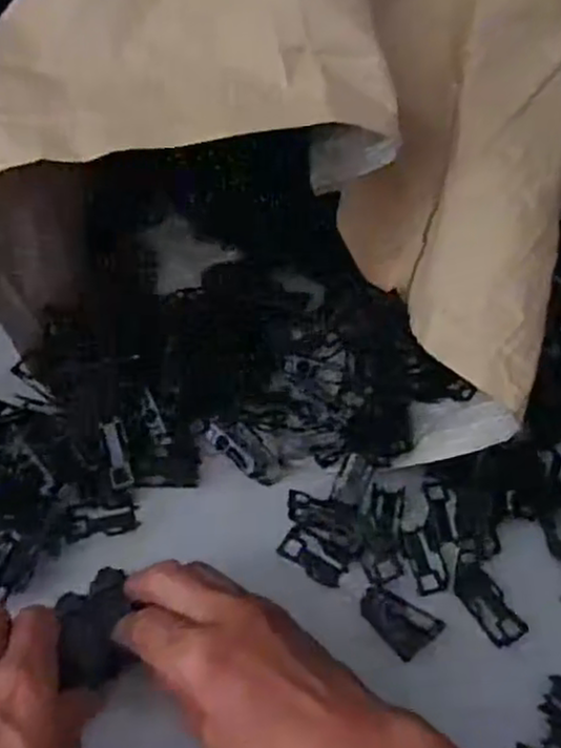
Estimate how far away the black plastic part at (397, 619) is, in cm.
39.4
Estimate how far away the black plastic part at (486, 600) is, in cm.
40.2
